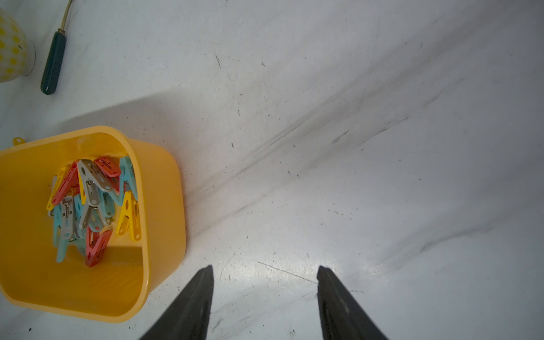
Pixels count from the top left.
The yellow box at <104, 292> within 30 cm of the fingers' ends? Return a boolean.
=> True
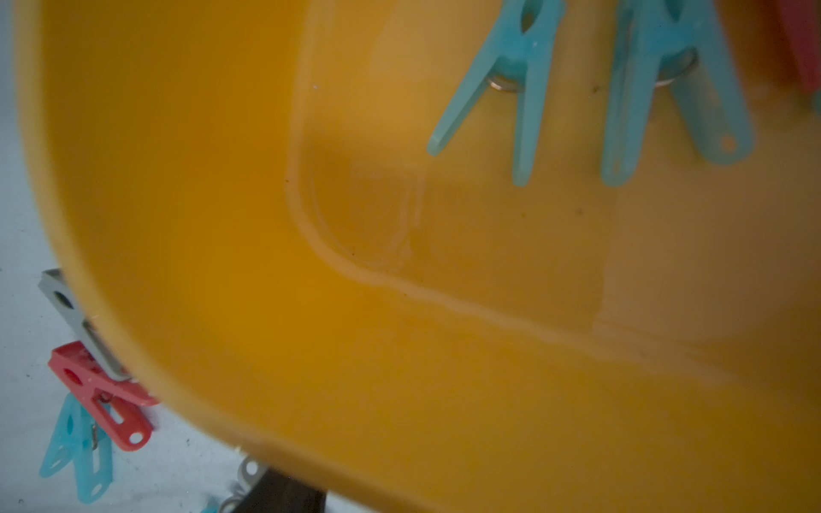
The red clothespin at <72, 364> within 30 cm of the fingers' ends? Return a boolean.
=> True
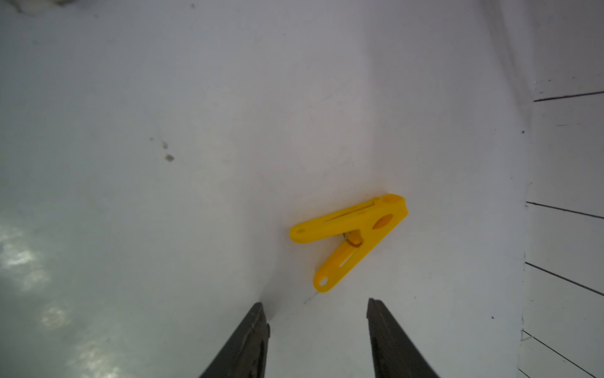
The yellow clothespin within 2 cm of the fingers' ends? Return a boolean.
=> False
